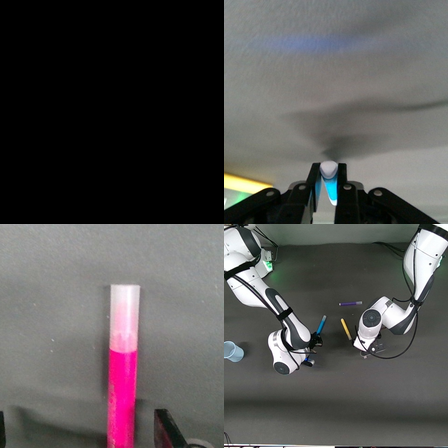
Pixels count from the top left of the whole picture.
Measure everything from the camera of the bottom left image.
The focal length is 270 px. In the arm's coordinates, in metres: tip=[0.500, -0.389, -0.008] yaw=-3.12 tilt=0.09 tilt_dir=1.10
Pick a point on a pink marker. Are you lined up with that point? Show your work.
Pink marker: at (123, 387)
Spot straight below the gripper: (80, 427)
Offset right in the image ≈ 0.026 m
Offset up in the image ≈ 0.031 m
Image right, in the arm's axes = (cos(yaw), sin(yaw)) = (cos(-3.12), sin(-3.12)) = (-1.000, -0.022)
Image up, in the arm's axes = (-sin(yaw), cos(yaw)) = (0.022, -1.000)
Move = offset right × image right + offset up × image up = 0.026 × (-1.000, -0.022) + 0.031 × (0.022, -1.000) = (-0.025, -0.032) m
Target = tip + move = (0.500, -0.389) + (-0.025, -0.032) = (0.475, -0.421) m
Length of the move = √((-0.025)² + (-0.032)²) = 0.041 m
Lined up (within 0.02 m)? 0.041 ≥ 0.02, so no
